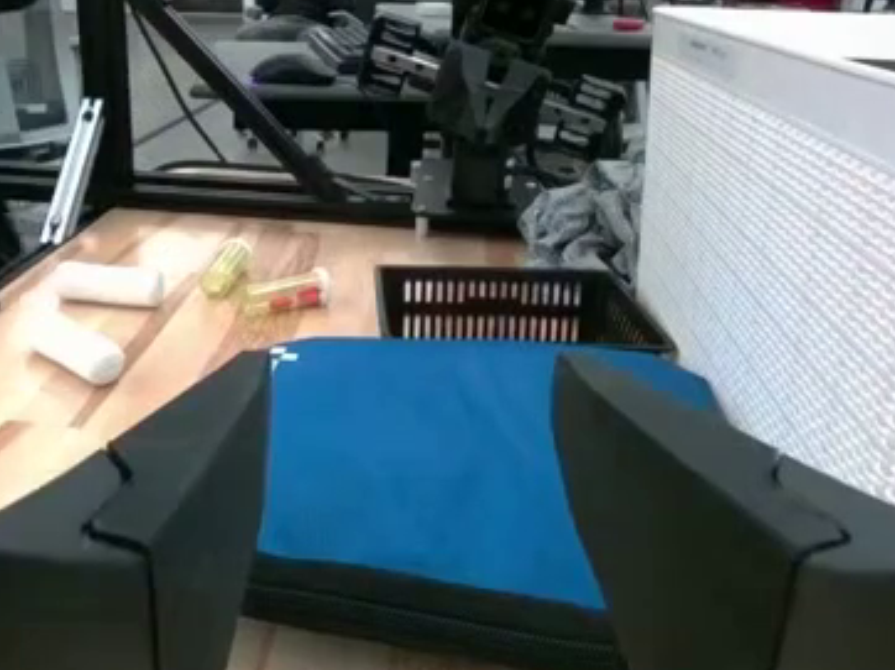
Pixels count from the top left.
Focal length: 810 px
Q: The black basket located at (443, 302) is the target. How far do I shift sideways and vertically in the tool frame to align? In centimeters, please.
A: In the gripper's own frame, pointing the fingers straight at the black basket located at (443, 302) calls for a shift of 6 cm right and 17 cm down.
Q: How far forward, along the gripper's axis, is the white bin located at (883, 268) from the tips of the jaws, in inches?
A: In the gripper's forward direction, the gap from the tips to the white bin located at (883, 268) measures 4 in.
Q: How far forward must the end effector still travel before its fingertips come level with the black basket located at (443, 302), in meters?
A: Along the gripper's pointing direction, the black basket located at (443, 302) lies ahead of the fingertips by 0.39 m.
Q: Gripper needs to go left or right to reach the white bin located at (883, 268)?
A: Aligning the TCP with the white bin located at (883, 268) requires a shift to the right.
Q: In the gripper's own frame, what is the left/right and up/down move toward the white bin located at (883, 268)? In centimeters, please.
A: In the gripper frame, pointing the fingers straight at the white bin located at (883, 268) calls for a shift of 14 cm right and 3 cm down.
